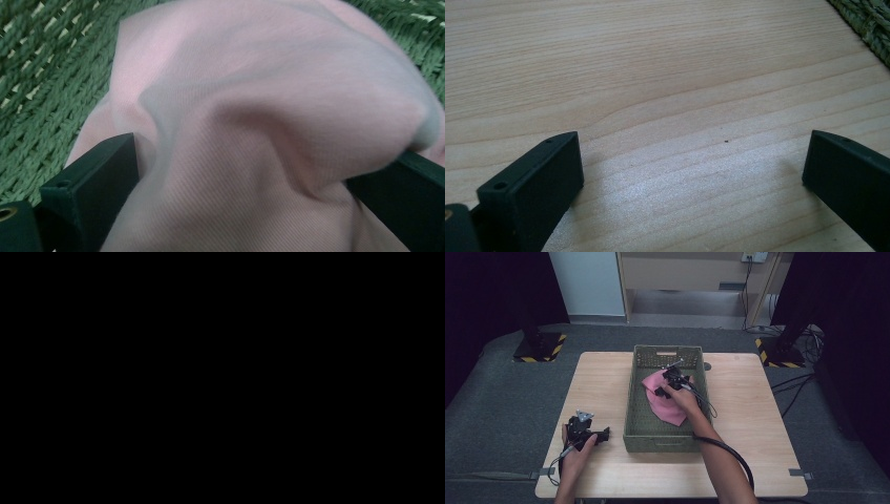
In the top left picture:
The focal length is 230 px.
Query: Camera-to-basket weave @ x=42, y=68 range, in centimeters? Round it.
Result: 14 centimeters
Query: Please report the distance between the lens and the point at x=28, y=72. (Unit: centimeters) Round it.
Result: 13 centimeters
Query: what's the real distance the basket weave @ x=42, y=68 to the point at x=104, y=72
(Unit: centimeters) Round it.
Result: 3 centimeters
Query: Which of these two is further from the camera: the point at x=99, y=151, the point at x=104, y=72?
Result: The point at x=104, y=72
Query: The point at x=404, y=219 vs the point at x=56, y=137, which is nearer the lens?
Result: The point at x=404, y=219
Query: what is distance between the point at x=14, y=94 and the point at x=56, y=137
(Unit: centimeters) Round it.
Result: 3 centimeters
